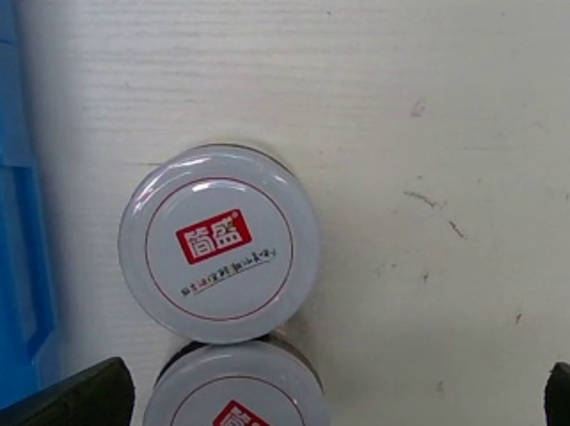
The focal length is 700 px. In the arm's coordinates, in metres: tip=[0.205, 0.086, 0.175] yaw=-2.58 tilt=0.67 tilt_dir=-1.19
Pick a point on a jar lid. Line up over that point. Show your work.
Jar lid: at (221, 251)
Where the gripper would land: (314, 300)
Offset right in the picture ≈ -0.029 m
Offset up in the picture ≈ 0.016 m
Picture right, in the arm's axes = (cos(yaw), sin(yaw)) = (cos(-2.58), sin(-2.58)) = (-0.846, -0.533)
Picture up, in the arm's axes = (-sin(yaw), cos(yaw)) = (0.533, -0.846)
Move = offset right * picture right + offset up * picture up = -0.029 * (-0.846, -0.533) + 0.016 * (0.533, -0.846) = (0.033, 0.002) m
New position = tip + move = (0.205, 0.086) + (0.033, 0.002) = (0.238, 0.088) m
Distance to move = sqrt(0.033^2 + 0.002^2) = 0.033 m
Lined up already (within 0.02 m)? 0.033 >= 0.02, so no
